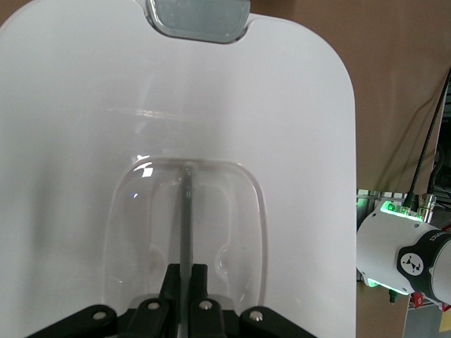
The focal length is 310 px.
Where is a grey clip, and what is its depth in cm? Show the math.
Pixel: (184, 14)
Edge pixels: (147, 8), (245, 24)
Size in the image = √((245 − 147)² + (24 − 8)²) = 99 px
True size ≈ 6.0 cm
Distance from the camera = focal length × true size ÷ size in the image = 310 × 6.0 ÷ 99 = 18.8 cm
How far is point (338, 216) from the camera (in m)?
0.208
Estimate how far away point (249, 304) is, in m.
0.200
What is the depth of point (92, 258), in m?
0.188
